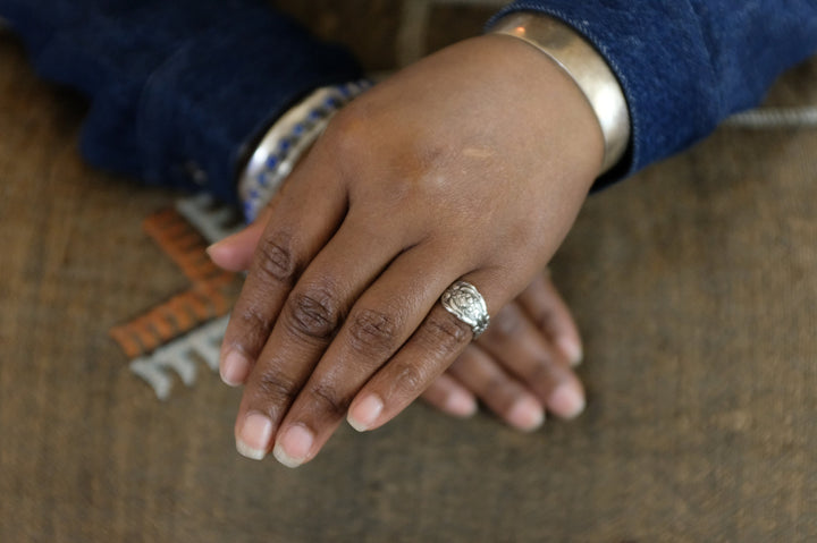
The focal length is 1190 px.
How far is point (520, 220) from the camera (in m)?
0.39
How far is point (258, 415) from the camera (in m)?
0.37
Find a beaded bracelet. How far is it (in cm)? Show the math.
Position in the image: (291, 143)
Edge pixels: (242, 201), (362, 79)
Span in the image = √((362 − 242)² + (201 − 79)²) = 171 px
True span ≈ 6.5 cm
Distance = focal length × true span ÷ span in the image = 1190 × 6.5 ÷ 171 = 45.2 cm
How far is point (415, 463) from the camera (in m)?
0.43
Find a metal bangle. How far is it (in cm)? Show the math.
Position in the image: (579, 73)
Edge pixels: (528, 13), (629, 142)
Span in the image = √((629 − 528)² + (142 − 13)²) = 164 px
True span ≈ 5.5 cm
Distance = focal length × true span ÷ span in the image = 1190 × 5.5 ÷ 164 = 39.9 cm
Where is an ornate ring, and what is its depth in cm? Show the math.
Position in the image: (466, 306)
Edge pixels: (451, 286), (485, 330)
Span in the image = √((485 − 451)² + (330 − 286)²) = 56 px
True span ≈ 1.8 cm
Distance = focal length × true span ÷ span in the image = 1190 × 1.8 ÷ 56 = 38.2 cm
